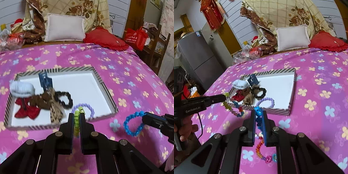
Tell me the distance from the viewpoint to the pink flowered bedspread near <130, 68>. Reply in plain English.
=> About 54.3 centimeters.
Depth reading at the striped tray near <107, 92>? Reply in plain English.
=> That's 31.4 centimeters.
How far off is the white pillow near <64, 27> from whoever took this picture? Reply in plain English.
=> I'd say 76.8 centimeters.
Estimate the distance from the camera to the point at <119, 79>. Reply in plain English.
=> The point at <119, 79> sits about 43.3 centimeters away.
Estimate the camera's range to the red bow near <26, 109>. Reply in plain English.
=> 22.3 centimeters from the camera.
The point at <58, 109> nearer to the lens than the red cushion near <106, 40>?
=> Yes.
how far apart the white pillow near <64, 27> and the red bow near <26, 109>
Reply in plain English.
=> Close to 85.0 centimeters.
checking depth order, the red bag near <136, 38> or the point at <142, 142> nearer the camera? Reply in plain English.
=> The point at <142, 142>, by the look of it.
